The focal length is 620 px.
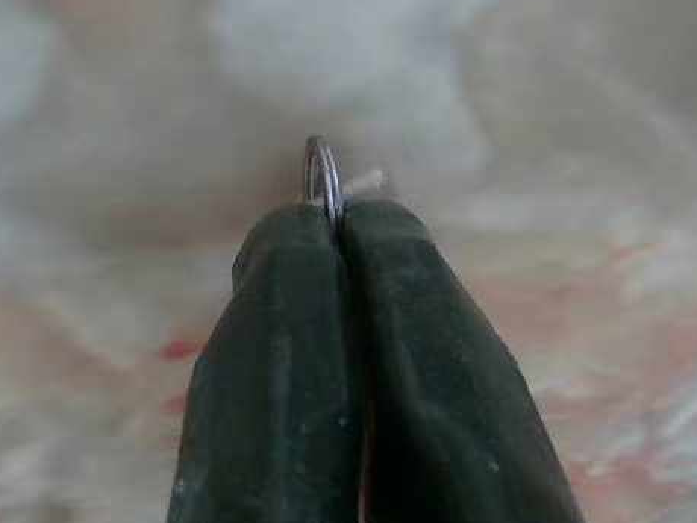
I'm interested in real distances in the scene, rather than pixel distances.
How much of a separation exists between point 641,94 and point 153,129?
0.105 m

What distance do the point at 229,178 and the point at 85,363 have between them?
5.6 cm

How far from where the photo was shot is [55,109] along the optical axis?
0.094m

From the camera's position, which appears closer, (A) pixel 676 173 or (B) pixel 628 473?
(A) pixel 676 173

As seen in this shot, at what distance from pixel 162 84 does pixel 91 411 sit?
0.085 metres

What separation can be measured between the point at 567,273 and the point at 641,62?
6.0cm

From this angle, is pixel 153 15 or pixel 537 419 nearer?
pixel 537 419

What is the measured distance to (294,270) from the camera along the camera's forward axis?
7.2 cm

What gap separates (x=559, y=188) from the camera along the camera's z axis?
148 mm

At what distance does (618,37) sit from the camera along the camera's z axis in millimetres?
124

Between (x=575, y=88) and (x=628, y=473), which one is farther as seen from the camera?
(x=628, y=473)

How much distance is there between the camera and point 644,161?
0.498ft

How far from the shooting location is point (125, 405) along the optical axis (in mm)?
145

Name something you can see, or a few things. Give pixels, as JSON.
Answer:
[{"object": "thin metal key ring", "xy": [321, 170]}]

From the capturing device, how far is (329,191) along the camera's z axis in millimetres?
113

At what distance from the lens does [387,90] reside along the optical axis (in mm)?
112

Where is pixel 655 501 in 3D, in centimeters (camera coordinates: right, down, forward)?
(15.5, 12.1, 32.5)

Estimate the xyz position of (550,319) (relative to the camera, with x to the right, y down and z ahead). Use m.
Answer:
(0.058, 0.017, 0.182)
